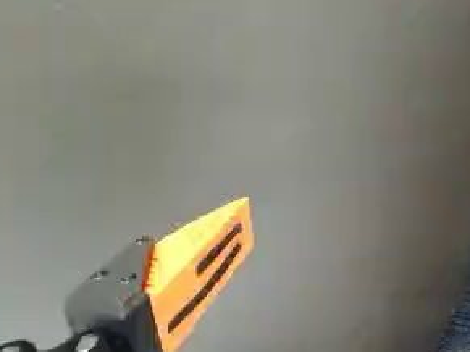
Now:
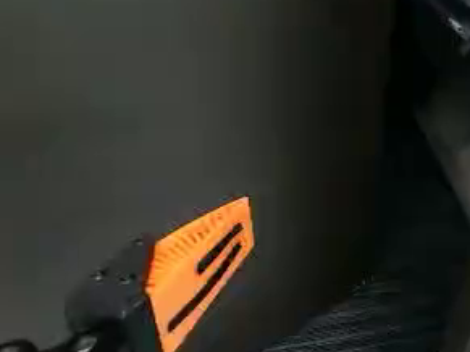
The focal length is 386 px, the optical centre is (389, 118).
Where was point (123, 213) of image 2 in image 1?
hidden
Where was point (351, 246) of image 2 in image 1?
[423, 328]
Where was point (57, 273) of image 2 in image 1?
hidden
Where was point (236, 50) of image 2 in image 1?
[353, 112]
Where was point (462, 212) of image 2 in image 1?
out of view
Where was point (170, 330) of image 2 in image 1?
on the gripper
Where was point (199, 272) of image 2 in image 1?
on the gripper
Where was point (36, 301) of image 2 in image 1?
hidden
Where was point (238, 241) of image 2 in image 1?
on the gripper
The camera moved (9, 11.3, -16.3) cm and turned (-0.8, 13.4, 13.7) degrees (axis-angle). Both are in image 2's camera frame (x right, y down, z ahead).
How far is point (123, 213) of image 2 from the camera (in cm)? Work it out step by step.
In image 1: hidden, so can't triangulate
Depth by eye ~ 58.1 cm
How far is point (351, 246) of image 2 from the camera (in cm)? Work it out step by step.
In image 1: (423, 328)
Lens distortion: small
Without the rotation = (423, 328) rotated by (0.8, -13.4, -13.7) degrees = (381, 316)
Shift in y = 316 - 246 = 70 px
Pixels from centre = 316 - 118 = 198 px
Depth = (focal length * move down - pixels from centre * move ahead) / shift = (386 * 11.3 - 198 * (-16.3)) / 70 = (4361.8 - (-3227.4)) / 70 = 7589.2 / 70 = 108.4 cm
